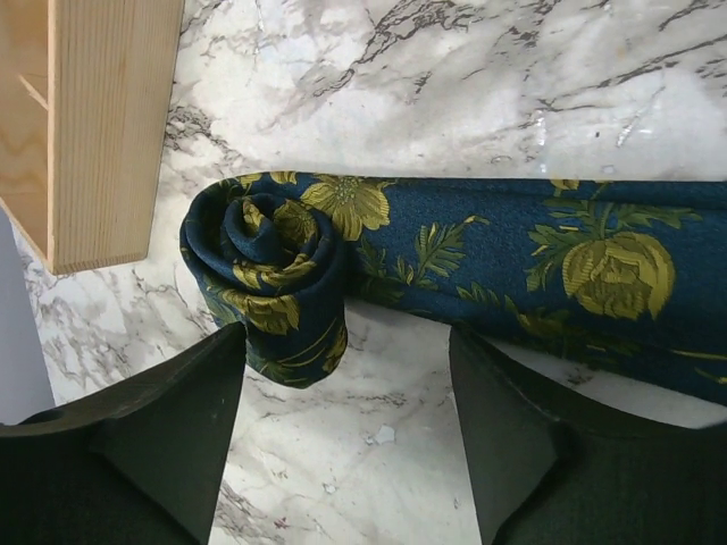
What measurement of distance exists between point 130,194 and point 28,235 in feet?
0.21

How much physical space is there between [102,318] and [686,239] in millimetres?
376

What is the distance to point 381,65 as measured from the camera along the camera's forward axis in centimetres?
15.2

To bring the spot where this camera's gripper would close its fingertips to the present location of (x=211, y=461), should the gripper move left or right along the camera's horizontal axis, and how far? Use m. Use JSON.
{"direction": "left", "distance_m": 0.034}

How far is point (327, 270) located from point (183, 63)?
150 mm

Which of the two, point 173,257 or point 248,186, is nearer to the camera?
point 248,186

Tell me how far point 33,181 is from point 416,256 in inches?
10.60

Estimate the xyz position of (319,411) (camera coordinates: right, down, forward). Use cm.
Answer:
(-2.2, 6.3, 21.0)

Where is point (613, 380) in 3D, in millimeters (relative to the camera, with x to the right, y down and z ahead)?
(71, 30, 127)

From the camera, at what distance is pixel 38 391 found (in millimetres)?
503

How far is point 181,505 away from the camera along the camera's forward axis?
0.321 feet

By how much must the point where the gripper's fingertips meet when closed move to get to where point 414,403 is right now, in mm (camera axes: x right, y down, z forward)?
(25, 30, 25)

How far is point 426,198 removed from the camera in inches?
5.46

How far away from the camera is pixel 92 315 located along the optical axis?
1.180ft

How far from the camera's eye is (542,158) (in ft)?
0.42

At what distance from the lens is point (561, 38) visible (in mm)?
118

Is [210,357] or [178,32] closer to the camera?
[210,357]

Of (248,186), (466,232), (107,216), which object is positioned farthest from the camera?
(107,216)

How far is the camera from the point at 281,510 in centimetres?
24.8

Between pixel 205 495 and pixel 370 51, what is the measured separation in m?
0.15

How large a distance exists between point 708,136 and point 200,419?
139 millimetres

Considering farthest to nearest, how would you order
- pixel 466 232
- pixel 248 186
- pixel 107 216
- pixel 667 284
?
pixel 107 216
pixel 248 186
pixel 466 232
pixel 667 284

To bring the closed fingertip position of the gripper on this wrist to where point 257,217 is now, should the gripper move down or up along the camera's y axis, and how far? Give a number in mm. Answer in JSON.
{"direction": "up", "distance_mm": 39}

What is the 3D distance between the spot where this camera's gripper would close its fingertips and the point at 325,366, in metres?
0.01

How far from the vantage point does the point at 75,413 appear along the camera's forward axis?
76mm

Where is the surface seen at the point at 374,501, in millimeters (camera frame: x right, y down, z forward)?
(3, 101, 200)

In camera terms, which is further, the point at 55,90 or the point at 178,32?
the point at 178,32
